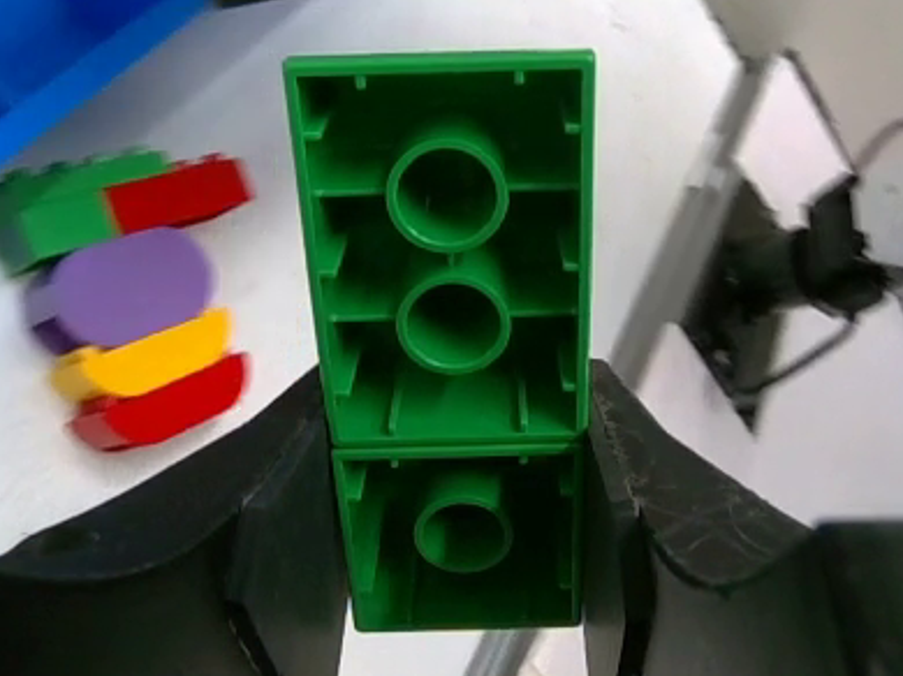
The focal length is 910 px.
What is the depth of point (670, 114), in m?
0.73
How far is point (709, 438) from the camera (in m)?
0.65
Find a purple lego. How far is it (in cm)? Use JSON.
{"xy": [109, 295], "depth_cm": 33.2}
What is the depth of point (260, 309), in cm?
41.3
